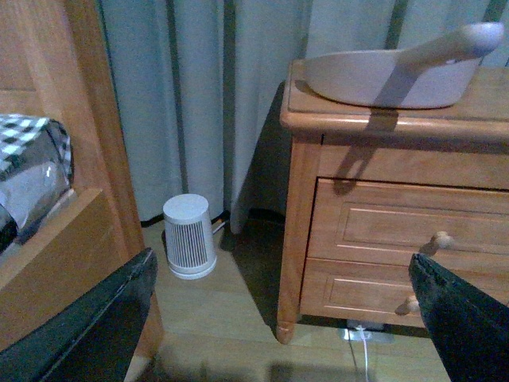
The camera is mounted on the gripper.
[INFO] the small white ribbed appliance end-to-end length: 223mm.
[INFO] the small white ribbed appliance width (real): 121mm.
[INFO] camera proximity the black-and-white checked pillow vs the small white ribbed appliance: The black-and-white checked pillow.
